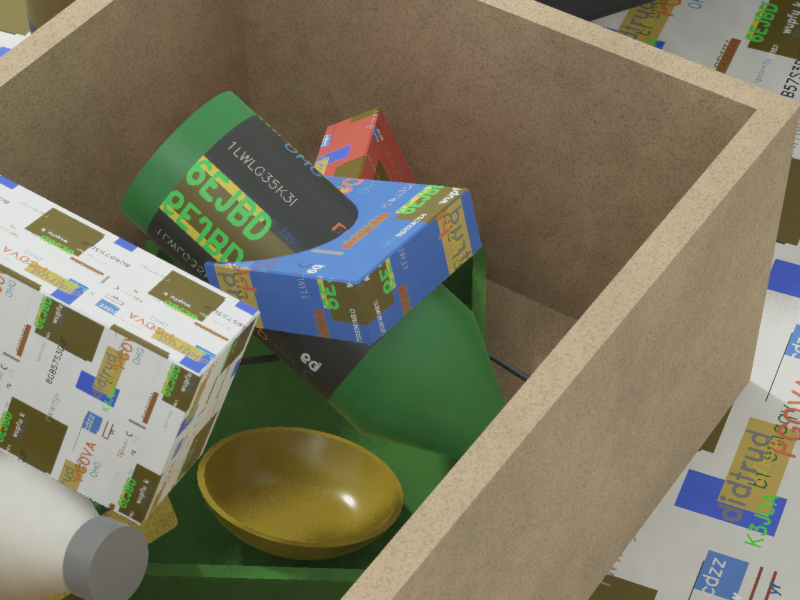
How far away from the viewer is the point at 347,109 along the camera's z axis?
37.82 inches

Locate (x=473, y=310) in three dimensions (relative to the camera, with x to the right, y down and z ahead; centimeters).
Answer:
(3.5, 0.5, 91.3)

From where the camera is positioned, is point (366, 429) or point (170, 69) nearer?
point (366, 429)

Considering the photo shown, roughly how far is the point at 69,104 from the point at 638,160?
256 millimetres

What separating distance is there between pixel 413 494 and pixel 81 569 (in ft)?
0.745

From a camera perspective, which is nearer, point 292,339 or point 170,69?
point 292,339

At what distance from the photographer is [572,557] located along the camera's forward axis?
0.793 meters

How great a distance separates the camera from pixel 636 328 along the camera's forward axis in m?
0.741

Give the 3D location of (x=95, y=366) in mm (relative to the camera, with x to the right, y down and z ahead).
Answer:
(-107, 23, 680)

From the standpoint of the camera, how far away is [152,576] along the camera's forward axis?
803 millimetres

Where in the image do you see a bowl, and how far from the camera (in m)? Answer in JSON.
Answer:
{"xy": [299, 492], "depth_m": 0.870}

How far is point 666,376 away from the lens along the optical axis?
804 mm

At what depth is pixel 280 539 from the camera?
804 millimetres

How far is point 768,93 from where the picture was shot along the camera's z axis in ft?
2.683

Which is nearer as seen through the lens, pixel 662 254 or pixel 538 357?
pixel 662 254

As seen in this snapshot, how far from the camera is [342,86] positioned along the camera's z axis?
0.952 meters

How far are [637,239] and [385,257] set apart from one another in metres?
0.191

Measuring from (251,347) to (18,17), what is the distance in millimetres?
313
